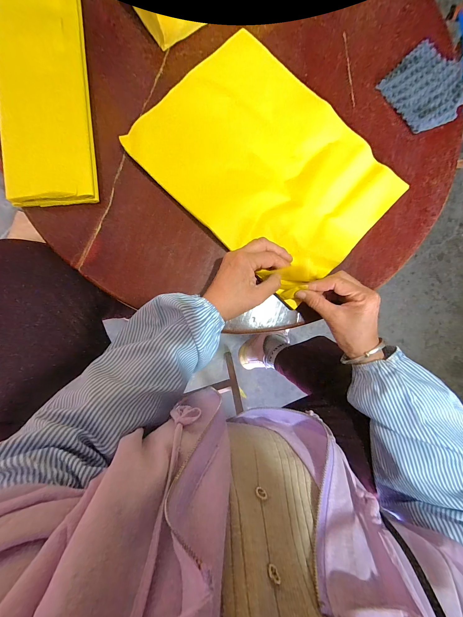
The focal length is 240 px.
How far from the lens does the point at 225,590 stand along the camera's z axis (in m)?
0.146

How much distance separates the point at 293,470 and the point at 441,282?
1.104 meters

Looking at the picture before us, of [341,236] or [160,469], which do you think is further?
[341,236]

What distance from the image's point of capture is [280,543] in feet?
0.611

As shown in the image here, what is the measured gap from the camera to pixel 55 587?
110 millimetres

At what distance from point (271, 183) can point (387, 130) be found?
0.226 metres

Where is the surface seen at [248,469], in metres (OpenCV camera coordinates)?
(0.016, 0.147, 0.222)

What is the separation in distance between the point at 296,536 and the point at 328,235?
0.356 m

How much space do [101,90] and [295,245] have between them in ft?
1.216

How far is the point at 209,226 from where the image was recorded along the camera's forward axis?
1.172ft

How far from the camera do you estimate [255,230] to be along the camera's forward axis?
369mm

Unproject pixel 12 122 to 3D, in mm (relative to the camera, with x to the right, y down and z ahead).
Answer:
(-298, -253, 333)

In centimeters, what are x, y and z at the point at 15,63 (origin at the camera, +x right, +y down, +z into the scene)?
(-29.4, -33.2, 33.2)

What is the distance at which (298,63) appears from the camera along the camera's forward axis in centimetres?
40.0

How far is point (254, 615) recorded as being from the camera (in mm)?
135

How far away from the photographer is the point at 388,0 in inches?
16.42

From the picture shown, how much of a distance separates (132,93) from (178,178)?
15.3 centimetres

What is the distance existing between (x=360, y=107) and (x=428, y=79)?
0.121m

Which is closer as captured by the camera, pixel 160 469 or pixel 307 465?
pixel 160 469

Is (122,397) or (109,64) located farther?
(109,64)

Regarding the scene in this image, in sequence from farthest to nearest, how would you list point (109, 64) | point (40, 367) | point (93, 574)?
point (109, 64)
point (40, 367)
point (93, 574)

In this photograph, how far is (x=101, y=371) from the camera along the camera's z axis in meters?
0.267

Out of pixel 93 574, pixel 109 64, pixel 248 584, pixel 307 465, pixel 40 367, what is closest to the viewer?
pixel 93 574
